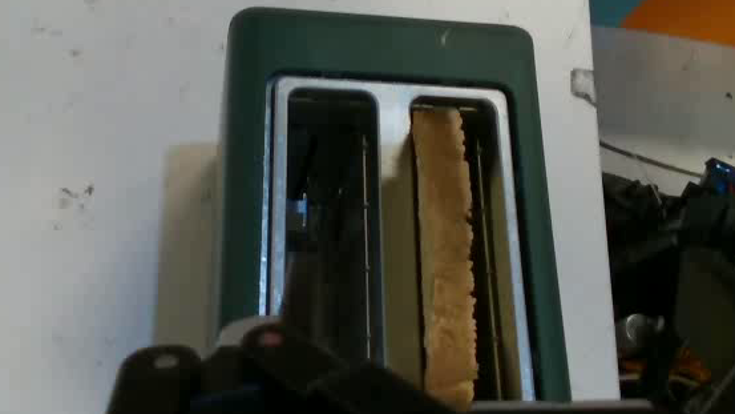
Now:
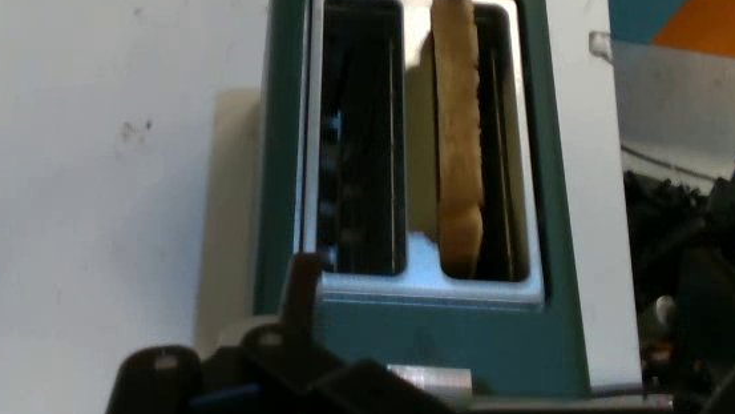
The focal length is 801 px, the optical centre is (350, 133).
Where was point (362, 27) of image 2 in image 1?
[331, 116]
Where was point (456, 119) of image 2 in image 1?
[446, 286]
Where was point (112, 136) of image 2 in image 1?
[47, 203]
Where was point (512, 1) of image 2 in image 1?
[501, 95]
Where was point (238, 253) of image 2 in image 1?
[191, 336]
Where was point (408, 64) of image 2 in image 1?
[385, 174]
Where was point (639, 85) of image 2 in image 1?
[607, 70]
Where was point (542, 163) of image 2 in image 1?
[537, 294]
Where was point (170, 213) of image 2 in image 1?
[115, 292]
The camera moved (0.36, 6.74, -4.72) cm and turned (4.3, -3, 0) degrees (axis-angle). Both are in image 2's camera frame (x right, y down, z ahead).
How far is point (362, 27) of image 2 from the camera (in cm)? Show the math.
Same point in image 1: (331, 116)
Lens distortion: small
With the camera's turn undone = (331, 116) rotated by (-4.3, 3, 0) degrees = (373, 176)
Shift in y = 176 - 27 = 149 px
Pixels from centre = 176 - 133 = 43 px
Depth = (focal length · move down - pixels from centre · move ahead) / shift = (801 · 6.74 - 43 · (-4.72)) / 149 = (5398.74 - (-202.96)) / 149 = 5601.7 / 149 = 37.6 cm
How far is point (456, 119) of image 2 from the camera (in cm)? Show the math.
Same point in image 1: (446, 286)
Lens distortion: small
With the camera's turn undone = (446, 286) rotated by (-4.3, 3, 0) degrees = (491, 351)
Shift in y = 351 - 119 = 232 px
Pixels from centre = 351 - 133 = 218 px
Depth = (focal length · move down - pixels from centre · move ahead) / shift = (801 · 6.74 - 218 · (-4.72)) / 232 = (5398.74 - (-1028.96)) / 232 = 6427.7 / 232 = 27.7 cm
